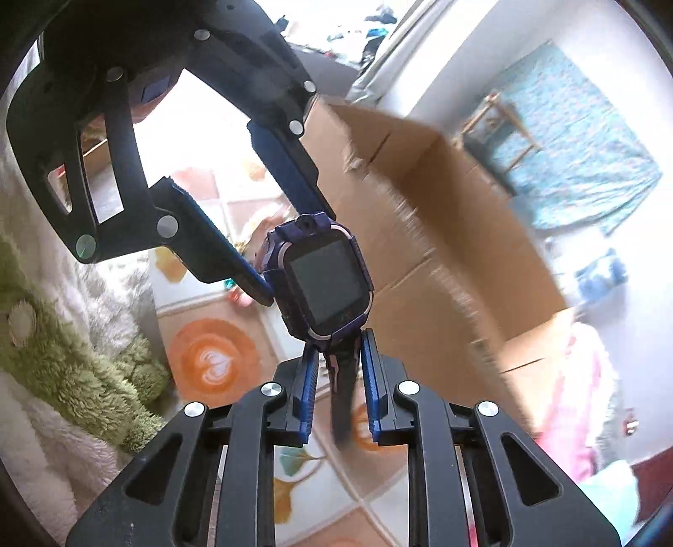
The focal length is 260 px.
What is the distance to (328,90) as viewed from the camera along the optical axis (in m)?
1.15

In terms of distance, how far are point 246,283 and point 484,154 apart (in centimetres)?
186.2

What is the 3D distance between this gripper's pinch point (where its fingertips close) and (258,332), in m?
0.12

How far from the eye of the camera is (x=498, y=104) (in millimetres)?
1219

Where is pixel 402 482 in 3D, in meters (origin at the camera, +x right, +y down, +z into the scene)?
(0.059, 0.207, 0.196)

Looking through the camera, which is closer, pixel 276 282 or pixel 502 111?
pixel 276 282

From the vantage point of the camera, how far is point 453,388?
0.560ft

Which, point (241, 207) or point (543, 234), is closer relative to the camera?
point (241, 207)

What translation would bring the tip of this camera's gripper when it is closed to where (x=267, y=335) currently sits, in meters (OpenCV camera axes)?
(-0.070, 0.016, 0.095)

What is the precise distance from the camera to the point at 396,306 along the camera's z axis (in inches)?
7.97

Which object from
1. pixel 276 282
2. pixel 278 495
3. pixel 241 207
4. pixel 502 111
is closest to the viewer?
pixel 276 282

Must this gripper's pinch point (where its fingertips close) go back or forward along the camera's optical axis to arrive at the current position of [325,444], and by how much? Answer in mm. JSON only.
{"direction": "forward", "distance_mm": 65}

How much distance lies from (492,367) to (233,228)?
0.894ft

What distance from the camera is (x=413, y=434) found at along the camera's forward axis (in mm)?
62

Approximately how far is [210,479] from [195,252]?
78 millimetres

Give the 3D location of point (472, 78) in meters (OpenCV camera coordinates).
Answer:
(0.884, -1.368, 1.225)

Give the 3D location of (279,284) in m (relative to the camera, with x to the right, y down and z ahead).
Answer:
(-0.024, 0.003, 0.096)

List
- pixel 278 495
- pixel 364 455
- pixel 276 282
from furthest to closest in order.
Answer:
pixel 364 455, pixel 278 495, pixel 276 282

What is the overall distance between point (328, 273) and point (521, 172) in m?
1.81

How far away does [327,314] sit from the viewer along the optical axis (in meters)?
0.10

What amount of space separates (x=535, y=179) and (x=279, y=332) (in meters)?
1.77

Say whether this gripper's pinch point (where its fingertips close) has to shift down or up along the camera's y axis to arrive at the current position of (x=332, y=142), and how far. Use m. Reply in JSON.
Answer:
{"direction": "up", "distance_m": 0.160}

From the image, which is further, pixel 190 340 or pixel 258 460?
pixel 190 340

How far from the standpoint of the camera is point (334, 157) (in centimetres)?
21.9

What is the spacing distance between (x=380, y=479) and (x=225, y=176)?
383mm

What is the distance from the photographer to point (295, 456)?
17.9 cm

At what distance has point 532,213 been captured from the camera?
4.253ft
